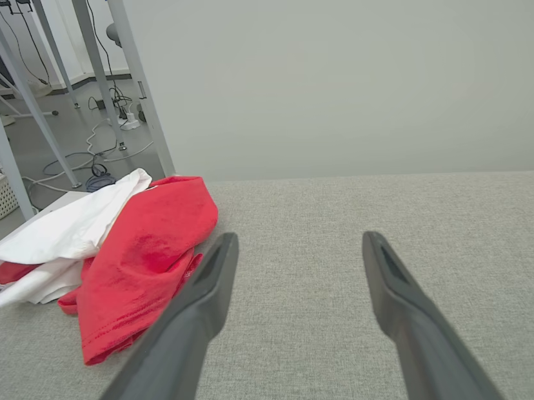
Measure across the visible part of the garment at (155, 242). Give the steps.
Physical size ≈ 18.9 cm
Endpoints: (82, 345), (201, 179)
Size in the image = √((201 - 82)² + (345 - 179)²) = 204 px
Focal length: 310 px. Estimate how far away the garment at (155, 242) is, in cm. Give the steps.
Depth = focal length × physical size / size in the image = 310 × 18.9 / 204 = 28.7 cm
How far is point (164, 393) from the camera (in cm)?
6.1
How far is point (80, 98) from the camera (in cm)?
239.9
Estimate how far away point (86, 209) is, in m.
0.317
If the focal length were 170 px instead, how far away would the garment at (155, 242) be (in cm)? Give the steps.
Depth = focal length × physical size / size in the image = 170 × 18.9 / 204 = 15.7 cm
